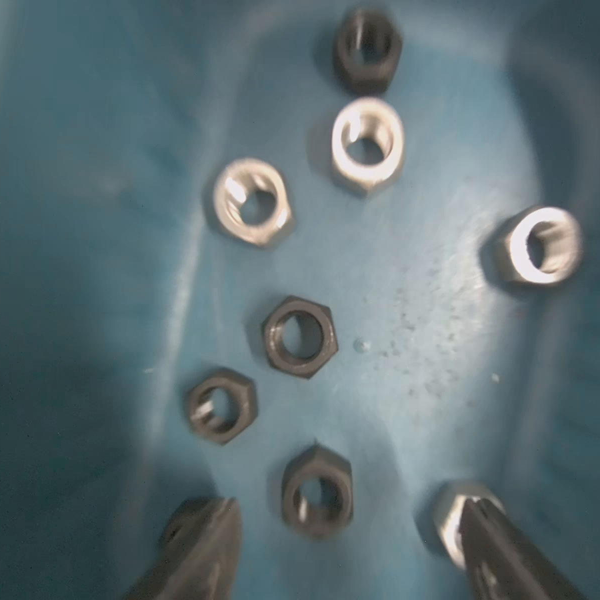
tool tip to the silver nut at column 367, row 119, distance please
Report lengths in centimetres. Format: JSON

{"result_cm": 11.2}

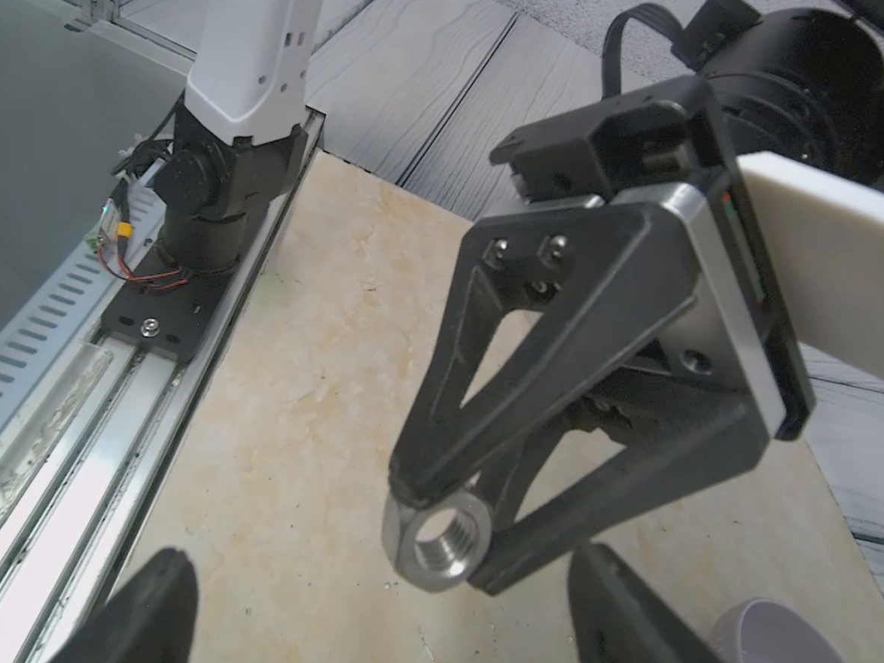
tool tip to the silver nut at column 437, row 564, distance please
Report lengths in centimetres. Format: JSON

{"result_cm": 3.5}

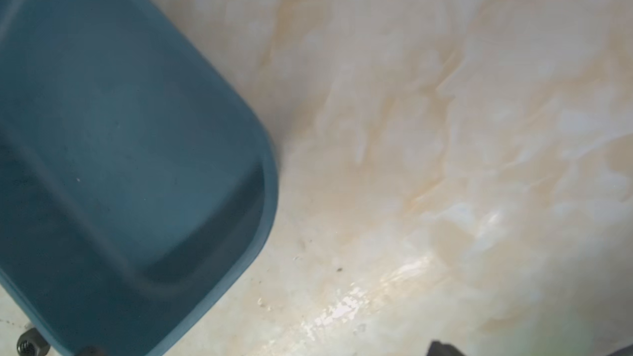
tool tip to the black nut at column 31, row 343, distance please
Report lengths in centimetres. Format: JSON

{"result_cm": 26.5}

